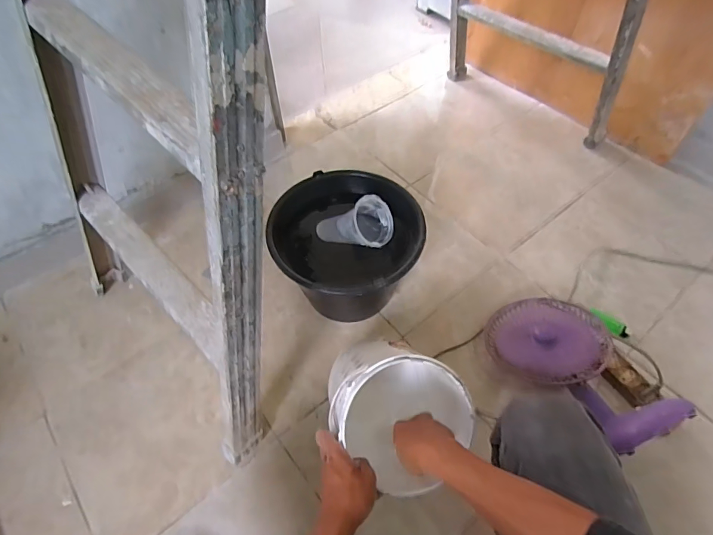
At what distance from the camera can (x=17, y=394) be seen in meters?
0.736

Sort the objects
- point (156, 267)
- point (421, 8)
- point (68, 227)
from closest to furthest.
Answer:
point (156, 267) → point (68, 227) → point (421, 8)

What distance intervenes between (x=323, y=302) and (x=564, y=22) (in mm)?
930

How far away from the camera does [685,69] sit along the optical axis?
0.944 m

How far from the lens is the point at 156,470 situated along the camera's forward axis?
2.245 ft

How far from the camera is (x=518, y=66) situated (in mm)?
1220

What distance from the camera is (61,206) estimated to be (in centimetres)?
83.3

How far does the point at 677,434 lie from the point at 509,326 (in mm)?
319

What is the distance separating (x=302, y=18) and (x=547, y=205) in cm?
117.8

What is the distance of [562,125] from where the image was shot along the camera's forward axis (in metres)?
1.161

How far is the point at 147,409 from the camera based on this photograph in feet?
2.426

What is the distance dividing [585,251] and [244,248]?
2.549 ft

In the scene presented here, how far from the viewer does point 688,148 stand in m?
1.051

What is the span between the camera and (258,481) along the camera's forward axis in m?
0.681

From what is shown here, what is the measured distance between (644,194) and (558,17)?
0.493m

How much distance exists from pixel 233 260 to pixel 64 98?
0.403 m

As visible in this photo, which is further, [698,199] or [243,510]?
[698,199]

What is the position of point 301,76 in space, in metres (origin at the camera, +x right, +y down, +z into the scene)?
(-0.184, -0.636, 1.416)

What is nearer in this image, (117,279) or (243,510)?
(243,510)

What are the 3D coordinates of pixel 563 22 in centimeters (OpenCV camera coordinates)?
(51.8, -61.4, 106.4)

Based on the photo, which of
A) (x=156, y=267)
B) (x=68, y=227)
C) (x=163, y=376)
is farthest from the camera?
(x=68, y=227)

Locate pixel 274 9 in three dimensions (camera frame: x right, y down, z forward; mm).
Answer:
(-309, -976, 1611)
